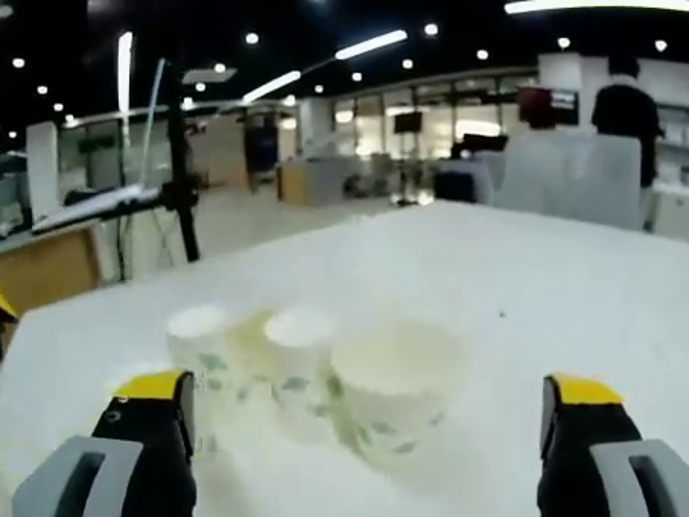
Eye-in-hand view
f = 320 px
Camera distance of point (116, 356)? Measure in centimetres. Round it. 29
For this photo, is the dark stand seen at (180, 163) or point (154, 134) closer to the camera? dark stand seen at (180, 163)
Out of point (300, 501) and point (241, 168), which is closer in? point (300, 501)
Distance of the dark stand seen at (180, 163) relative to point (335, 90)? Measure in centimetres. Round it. 518
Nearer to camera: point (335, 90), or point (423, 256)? point (423, 256)
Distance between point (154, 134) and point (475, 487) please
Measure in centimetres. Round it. 625
